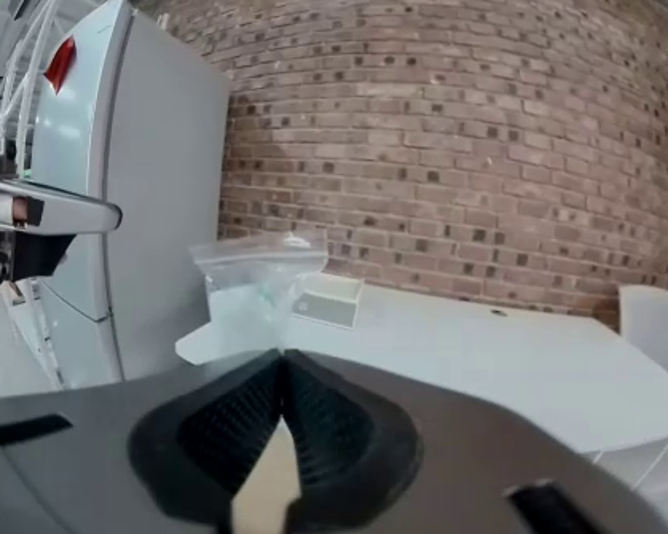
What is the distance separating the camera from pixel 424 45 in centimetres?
66.3

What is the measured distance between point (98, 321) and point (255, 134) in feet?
2.803

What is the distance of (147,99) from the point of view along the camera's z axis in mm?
422

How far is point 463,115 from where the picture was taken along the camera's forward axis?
0.712 meters

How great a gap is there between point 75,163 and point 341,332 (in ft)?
2.465

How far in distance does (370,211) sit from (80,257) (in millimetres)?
884

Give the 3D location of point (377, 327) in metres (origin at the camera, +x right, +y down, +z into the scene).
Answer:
(0.108, 0.151, 0.612)

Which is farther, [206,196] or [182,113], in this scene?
[206,196]

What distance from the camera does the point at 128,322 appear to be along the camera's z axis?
537 mm

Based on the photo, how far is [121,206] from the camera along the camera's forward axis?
0.449 m

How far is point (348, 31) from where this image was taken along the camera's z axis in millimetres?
687

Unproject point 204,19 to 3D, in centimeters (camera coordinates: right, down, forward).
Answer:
(-60.8, -126.3, 73.9)

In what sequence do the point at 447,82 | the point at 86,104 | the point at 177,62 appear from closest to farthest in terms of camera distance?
the point at 86,104 < the point at 177,62 < the point at 447,82

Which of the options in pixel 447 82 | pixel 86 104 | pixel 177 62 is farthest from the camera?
pixel 447 82

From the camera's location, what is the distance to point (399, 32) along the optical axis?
2.175ft

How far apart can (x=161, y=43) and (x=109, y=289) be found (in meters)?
0.703

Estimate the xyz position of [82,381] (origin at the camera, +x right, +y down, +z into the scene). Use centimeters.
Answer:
(-86.5, 46.2, 55.8)

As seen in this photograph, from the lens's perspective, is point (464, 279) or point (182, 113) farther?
point (464, 279)

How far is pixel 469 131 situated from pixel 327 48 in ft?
2.005

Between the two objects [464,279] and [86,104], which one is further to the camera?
[464,279]

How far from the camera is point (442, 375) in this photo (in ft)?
1.505

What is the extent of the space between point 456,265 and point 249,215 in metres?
0.811

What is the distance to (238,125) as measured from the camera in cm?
85.0
